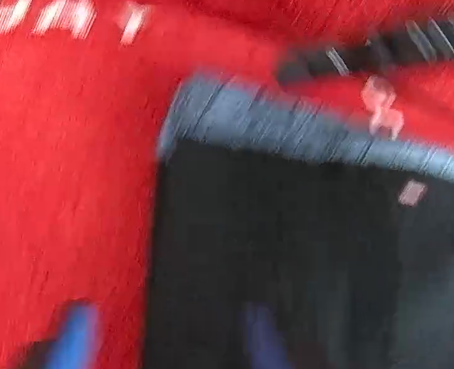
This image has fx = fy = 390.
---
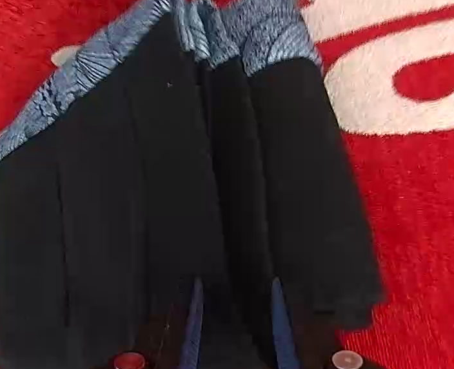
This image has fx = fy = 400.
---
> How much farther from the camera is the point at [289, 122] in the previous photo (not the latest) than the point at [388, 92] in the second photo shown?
3.3 centimetres
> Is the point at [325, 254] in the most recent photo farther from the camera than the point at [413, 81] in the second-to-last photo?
nope
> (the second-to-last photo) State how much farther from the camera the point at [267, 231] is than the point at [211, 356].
3.1 centimetres
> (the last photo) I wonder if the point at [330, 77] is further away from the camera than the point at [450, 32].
yep
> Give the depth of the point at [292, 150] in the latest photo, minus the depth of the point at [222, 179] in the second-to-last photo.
-2.9 centimetres
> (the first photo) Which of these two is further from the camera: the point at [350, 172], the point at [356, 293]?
the point at [350, 172]
